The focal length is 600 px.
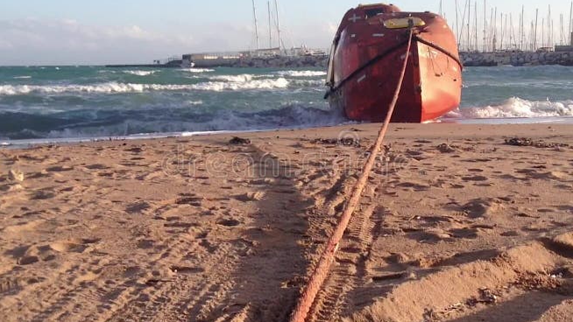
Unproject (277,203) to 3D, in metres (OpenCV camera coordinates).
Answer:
(-0.06, 0.30, 4.22)

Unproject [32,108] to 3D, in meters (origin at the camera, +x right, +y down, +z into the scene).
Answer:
(-7.26, -1.49, 17.22)

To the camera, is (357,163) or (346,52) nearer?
(357,163)

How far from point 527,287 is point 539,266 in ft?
0.99

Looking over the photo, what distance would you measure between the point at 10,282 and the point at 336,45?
1174cm

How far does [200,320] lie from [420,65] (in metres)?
9.17

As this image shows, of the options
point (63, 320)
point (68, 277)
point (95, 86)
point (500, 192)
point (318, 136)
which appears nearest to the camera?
point (63, 320)

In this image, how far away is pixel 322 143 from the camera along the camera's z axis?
786cm

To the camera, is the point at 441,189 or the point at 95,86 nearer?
the point at 441,189

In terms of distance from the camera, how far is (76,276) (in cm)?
277

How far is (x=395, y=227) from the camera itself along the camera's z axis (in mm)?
3577

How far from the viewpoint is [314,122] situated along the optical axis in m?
13.8

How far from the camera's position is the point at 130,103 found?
19066 mm

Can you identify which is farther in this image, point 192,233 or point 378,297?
point 192,233

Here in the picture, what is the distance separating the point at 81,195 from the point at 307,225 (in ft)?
6.07

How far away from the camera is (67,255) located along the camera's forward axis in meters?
3.08

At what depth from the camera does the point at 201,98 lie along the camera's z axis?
2126 cm

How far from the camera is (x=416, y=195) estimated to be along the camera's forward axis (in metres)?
4.43

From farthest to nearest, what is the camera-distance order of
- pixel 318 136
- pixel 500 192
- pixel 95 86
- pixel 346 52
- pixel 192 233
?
1. pixel 95 86
2. pixel 346 52
3. pixel 318 136
4. pixel 500 192
5. pixel 192 233

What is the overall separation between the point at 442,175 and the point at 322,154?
1.85m

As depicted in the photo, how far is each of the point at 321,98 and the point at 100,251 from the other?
19.1 metres

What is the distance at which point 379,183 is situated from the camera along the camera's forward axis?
193 inches

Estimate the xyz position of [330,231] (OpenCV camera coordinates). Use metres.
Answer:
(0.25, 0.40, 3.44)
